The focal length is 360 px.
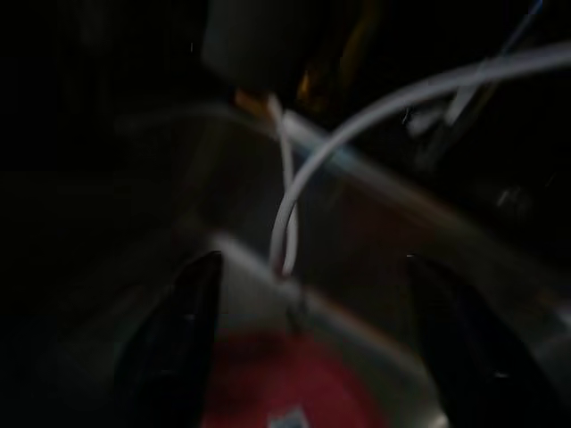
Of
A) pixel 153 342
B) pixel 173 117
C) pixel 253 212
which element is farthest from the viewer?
pixel 253 212

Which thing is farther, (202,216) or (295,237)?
(202,216)

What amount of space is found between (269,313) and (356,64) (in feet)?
1.047

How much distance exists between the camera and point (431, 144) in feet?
1.328

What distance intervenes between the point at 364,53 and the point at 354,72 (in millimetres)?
24

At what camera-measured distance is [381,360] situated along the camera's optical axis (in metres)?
0.449

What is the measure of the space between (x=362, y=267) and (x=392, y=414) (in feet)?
0.557

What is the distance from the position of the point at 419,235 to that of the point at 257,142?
0.690 ft

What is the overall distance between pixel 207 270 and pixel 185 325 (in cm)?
2.3

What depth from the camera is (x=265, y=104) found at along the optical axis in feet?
1.362

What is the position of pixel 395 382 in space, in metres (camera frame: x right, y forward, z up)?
(0.136, 0.438, -0.211)

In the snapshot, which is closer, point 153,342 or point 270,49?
point 153,342

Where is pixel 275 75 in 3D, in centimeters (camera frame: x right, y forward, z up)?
(-1.0, 40.3, 15.0)

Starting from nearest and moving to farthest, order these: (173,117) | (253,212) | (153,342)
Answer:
(153,342) < (173,117) < (253,212)

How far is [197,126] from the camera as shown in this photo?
0.396 metres

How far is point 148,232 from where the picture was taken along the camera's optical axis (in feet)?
1.416

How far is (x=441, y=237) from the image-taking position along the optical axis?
1.287ft

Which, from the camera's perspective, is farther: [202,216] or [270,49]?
[202,216]

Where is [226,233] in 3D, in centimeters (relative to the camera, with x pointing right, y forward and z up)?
(-7.6, 47.4, -3.1)

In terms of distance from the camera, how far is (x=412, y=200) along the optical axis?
395 mm

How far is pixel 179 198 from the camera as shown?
438 mm

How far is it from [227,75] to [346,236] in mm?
227

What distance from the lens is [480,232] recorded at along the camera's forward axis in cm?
38.2
